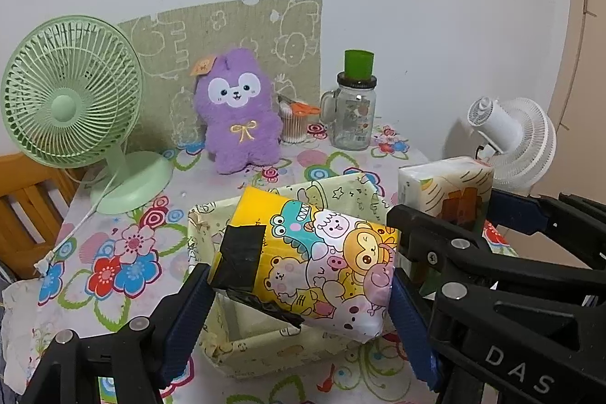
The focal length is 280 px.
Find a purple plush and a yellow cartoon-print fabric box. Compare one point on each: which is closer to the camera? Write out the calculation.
Purple plush: pixel (232, 100), depth ≈ 43.8 cm
Yellow cartoon-print fabric box: pixel (265, 346), depth ≈ 16.7 cm
Compare the depths: 16.7 < 43.8
Answer: yellow cartoon-print fabric box
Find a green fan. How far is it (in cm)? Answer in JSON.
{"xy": [72, 81], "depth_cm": 22.8}
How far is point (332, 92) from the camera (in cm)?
49.4
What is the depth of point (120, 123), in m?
0.315
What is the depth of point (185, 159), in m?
0.518
